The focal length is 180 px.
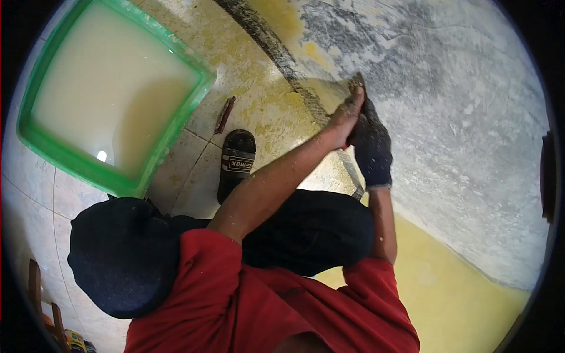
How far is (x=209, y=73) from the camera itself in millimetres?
267

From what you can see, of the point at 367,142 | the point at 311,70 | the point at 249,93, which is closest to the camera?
the point at 367,142

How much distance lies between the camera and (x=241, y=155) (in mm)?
489

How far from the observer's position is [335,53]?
28.5 cm

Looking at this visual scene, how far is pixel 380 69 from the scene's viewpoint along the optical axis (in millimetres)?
244

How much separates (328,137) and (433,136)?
0.251 meters

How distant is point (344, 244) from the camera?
9.79 inches

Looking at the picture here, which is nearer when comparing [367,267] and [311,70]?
[367,267]

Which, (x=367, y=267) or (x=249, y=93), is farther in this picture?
(x=249, y=93)

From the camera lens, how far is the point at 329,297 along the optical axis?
203 millimetres

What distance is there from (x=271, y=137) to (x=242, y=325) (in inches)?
21.45

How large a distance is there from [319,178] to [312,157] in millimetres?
658

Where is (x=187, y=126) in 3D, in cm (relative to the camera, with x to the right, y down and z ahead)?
(-23.0, -12.7, 40.3)

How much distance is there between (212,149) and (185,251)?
369 millimetres

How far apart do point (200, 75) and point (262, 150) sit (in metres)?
0.342

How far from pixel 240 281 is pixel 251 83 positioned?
0.470 metres

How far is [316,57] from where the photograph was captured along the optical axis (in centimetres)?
33.2

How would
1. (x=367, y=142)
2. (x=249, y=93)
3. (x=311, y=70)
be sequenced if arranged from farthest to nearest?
(x=249, y=93)
(x=311, y=70)
(x=367, y=142)

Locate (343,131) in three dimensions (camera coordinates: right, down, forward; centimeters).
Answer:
(11.6, -8.1, 30.2)

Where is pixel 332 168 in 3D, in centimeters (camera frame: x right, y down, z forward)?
(30.0, -4.7, 98.2)

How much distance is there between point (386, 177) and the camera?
0.260m

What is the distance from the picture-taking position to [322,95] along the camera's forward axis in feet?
1.587

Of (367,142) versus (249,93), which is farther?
(249,93)
